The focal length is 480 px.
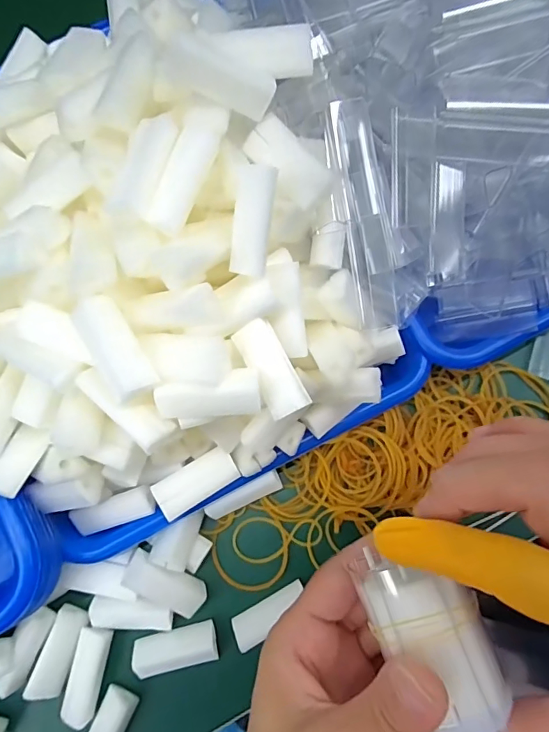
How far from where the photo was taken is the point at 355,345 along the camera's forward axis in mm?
240

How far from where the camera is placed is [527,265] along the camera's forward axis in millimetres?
277

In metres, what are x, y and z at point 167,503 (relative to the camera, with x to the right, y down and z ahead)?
(-0.056, 0.072, 0.249)

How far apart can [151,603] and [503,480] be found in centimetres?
20.5

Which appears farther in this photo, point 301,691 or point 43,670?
point 43,670

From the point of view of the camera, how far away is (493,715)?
15.9cm

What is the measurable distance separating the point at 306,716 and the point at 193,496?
112 millimetres

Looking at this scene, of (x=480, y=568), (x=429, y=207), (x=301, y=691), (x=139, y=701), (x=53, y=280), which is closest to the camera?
(x=480, y=568)

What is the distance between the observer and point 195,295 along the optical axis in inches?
7.73

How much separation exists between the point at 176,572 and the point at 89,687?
0.258 feet

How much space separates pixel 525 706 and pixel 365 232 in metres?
0.205

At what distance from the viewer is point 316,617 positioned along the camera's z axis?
0.200m

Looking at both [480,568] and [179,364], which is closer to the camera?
[480,568]

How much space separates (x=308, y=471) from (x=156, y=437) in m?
0.115

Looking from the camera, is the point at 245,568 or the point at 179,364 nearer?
the point at 179,364

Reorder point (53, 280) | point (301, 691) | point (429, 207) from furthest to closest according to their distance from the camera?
point (429, 207) → point (53, 280) → point (301, 691)

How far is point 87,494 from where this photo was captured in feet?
0.749

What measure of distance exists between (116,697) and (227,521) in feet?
0.361

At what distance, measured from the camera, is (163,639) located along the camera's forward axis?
266 millimetres

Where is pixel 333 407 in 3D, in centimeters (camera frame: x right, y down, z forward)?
(3.3, 2.3, 26.3)

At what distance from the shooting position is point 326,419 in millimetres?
264

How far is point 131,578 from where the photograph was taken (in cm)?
25.7

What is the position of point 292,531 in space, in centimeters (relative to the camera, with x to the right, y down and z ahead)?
(1.1, 9.9, 28.4)
